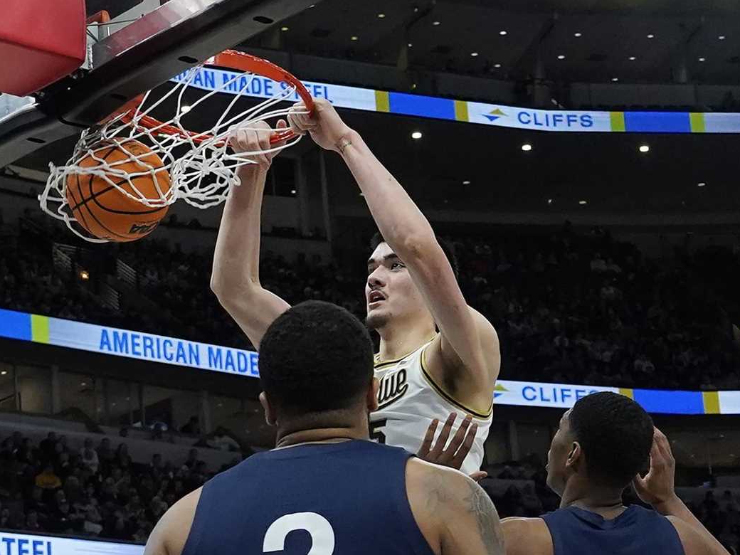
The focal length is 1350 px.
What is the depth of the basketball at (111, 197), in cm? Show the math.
Endpoints: (64, 190), (170, 190)
Actual span ≈ 30.6 cm
Span in pixels = 170 - 64 = 106 px
Depth = focal length · actual span / span in pixels = 1350 · 30.6 / 106 = 389.7 cm
